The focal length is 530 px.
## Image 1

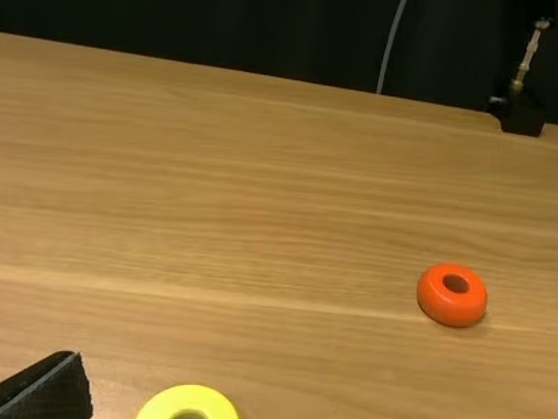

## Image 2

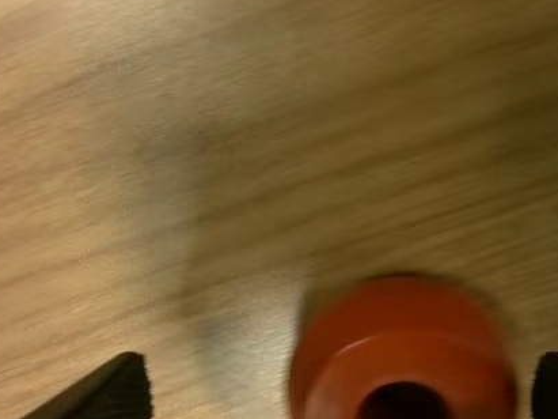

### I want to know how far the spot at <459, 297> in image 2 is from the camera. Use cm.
Approximately 9.3 cm

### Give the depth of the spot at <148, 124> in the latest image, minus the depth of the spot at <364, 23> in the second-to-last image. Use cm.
-54.7 cm

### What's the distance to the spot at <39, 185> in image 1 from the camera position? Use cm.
Approximately 38.1 cm

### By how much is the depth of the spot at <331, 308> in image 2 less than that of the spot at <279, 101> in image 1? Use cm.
45.4 cm

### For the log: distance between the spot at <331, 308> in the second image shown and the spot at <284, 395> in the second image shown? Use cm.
Approximately 3.0 cm

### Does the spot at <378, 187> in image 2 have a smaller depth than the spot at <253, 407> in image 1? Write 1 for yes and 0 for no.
1

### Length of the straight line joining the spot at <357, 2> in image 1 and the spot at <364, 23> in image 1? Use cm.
Approximately 2.8 cm

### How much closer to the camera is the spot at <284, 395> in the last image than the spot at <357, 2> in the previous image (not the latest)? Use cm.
51.9 cm

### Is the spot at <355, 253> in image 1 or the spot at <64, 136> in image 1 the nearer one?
The spot at <355, 253> in image 1

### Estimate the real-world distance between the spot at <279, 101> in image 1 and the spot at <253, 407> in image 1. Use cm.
Approximately 35.7 cm

